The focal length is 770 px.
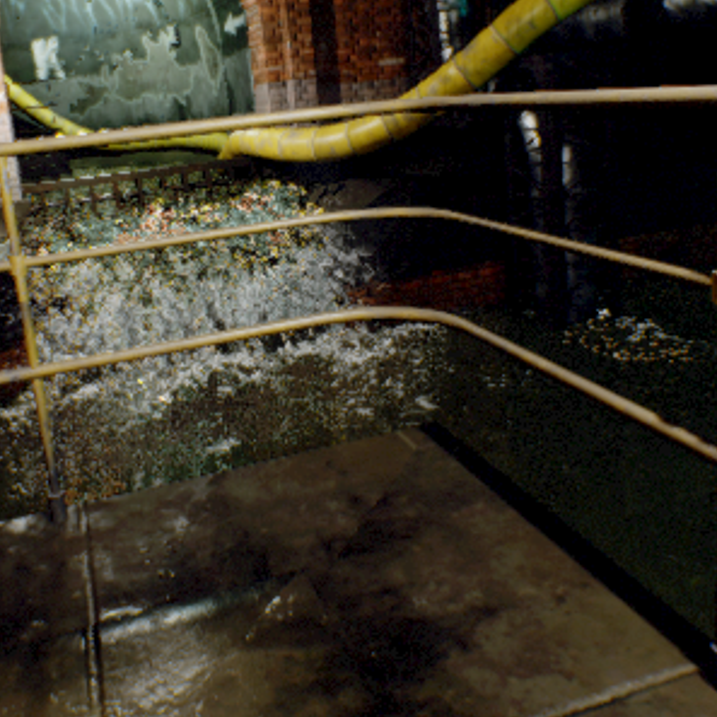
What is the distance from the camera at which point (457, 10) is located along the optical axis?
8.71 m

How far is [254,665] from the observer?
1887mm

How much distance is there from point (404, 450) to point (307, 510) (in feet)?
1.75

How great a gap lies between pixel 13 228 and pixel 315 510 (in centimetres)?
137

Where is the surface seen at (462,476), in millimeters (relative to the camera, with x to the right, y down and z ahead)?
(344, 387, 2889)

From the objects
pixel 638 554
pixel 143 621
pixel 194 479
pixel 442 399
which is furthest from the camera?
pixel 638 554

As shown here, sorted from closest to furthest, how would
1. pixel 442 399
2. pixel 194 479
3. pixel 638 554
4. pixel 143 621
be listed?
pixel 143 621 → pixel 194 479 → pixel 442 399 → pixel 638 554

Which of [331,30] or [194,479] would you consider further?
[331,30]

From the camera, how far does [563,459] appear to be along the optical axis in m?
8.42

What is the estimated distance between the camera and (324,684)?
1841 mm

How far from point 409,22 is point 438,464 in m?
7.65

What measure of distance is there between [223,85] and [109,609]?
539 inches

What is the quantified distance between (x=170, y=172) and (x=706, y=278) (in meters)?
8.68

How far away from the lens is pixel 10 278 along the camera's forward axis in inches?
265

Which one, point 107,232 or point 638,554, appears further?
point 638,554

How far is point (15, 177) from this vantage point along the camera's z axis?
8579 millimetres

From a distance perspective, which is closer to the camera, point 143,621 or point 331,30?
point 143,621

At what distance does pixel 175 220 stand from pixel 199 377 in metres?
2.92

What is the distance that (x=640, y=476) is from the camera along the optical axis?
10.5 metres

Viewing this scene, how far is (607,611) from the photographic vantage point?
7.26 ft

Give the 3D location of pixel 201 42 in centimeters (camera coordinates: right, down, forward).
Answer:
(-324, -653, 1480)

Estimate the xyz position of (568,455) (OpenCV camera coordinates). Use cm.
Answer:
(206, 89, 841)

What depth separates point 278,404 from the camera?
8.47 metres
